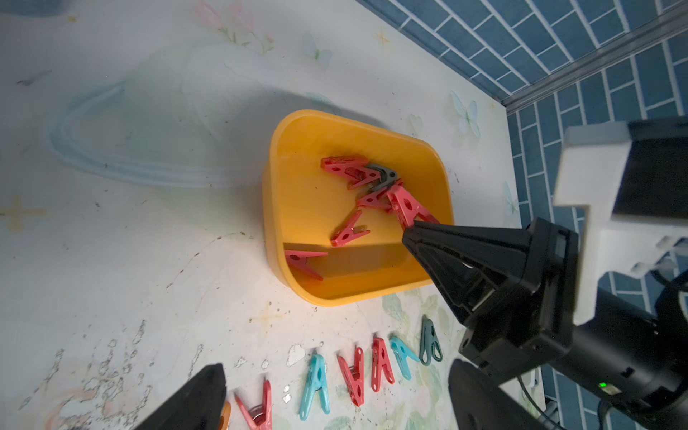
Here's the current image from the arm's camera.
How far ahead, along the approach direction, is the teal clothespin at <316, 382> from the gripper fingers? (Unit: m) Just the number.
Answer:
0.089
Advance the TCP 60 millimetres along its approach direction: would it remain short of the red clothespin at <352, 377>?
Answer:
Yes
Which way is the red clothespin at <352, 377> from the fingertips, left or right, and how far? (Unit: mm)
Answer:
18 to the right
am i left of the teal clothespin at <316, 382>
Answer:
No
